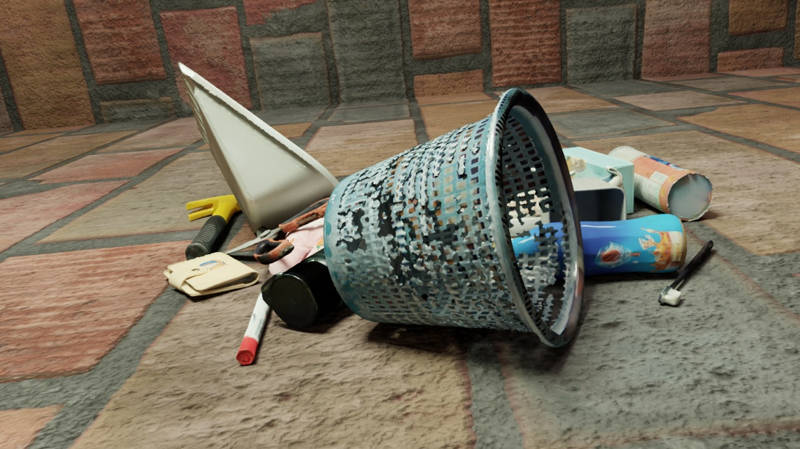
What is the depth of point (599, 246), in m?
0.676
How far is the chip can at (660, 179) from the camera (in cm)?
95.9
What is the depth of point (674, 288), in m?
0.687
